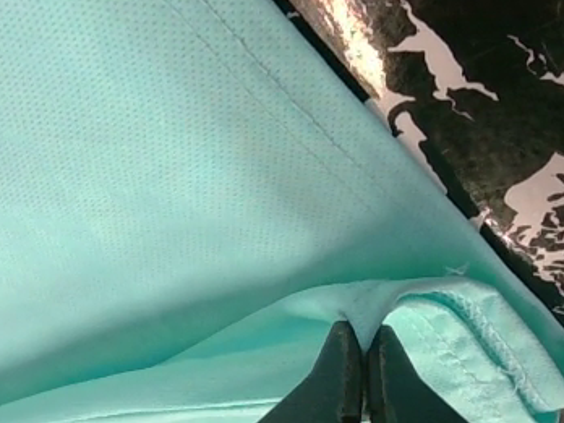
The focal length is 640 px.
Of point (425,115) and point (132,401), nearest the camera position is point (425,115).
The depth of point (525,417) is 0.17 m.
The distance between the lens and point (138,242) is 0.18 m.
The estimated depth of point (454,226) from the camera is 0.14 m.
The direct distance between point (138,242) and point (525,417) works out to 0.12 m.
